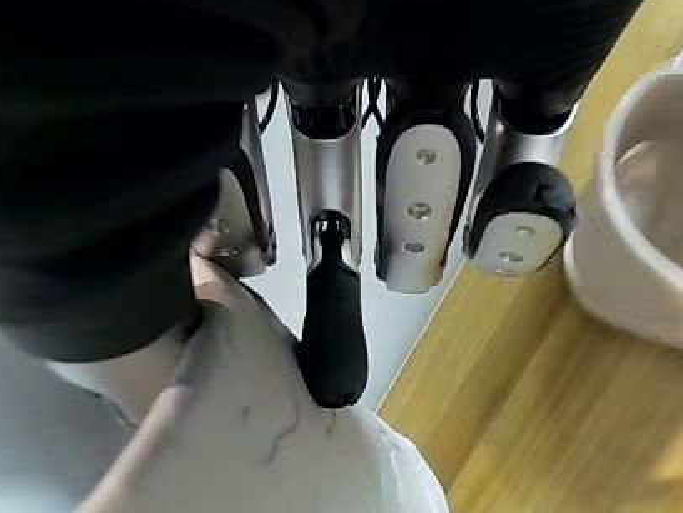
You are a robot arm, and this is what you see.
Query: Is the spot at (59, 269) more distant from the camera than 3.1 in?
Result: no
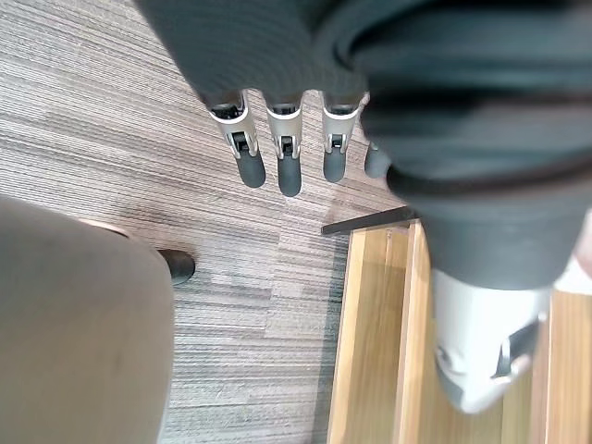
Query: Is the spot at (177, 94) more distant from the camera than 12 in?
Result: yes
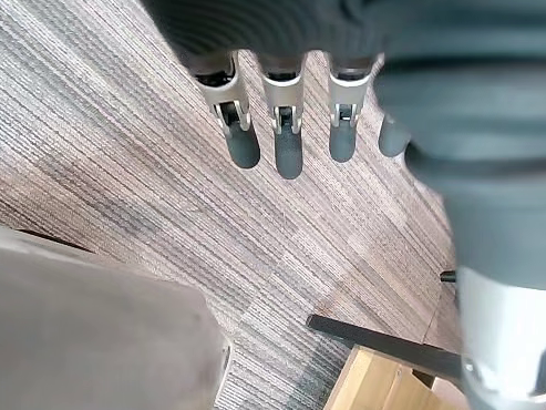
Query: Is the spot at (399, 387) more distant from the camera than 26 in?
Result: no
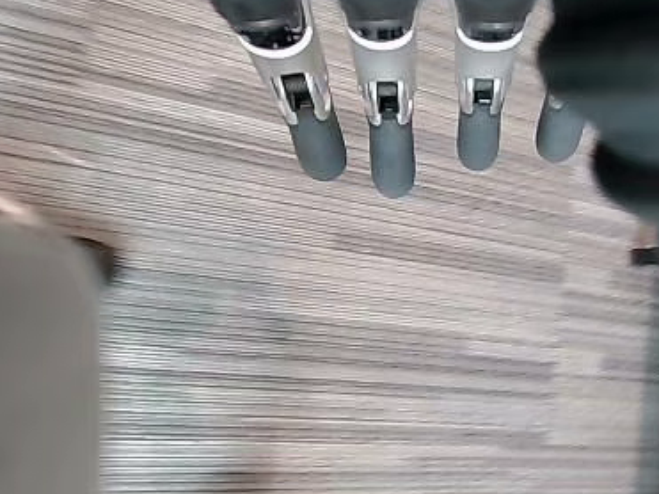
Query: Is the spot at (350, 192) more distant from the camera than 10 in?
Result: yes
